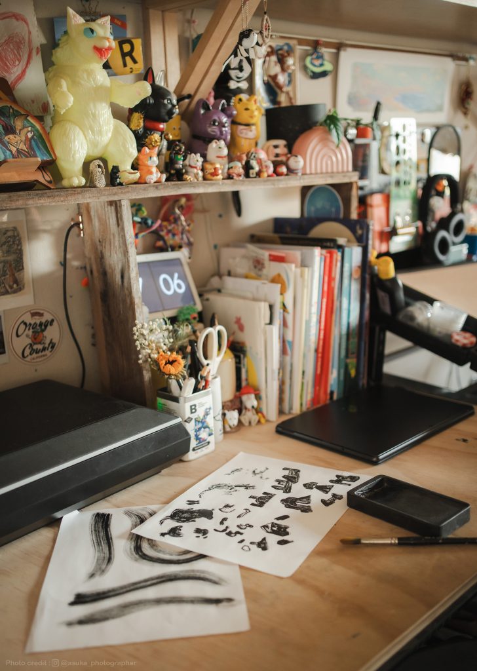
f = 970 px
The estimated length of the yellow vinyl cat figurine at (90, 102) is 0.2 metres.
At full length, the illustrated card at (255, 512) measures close to 0.3 metres.
The distance between the camera and the pencil cup at (192, 419) comes out to 1.3 metres.
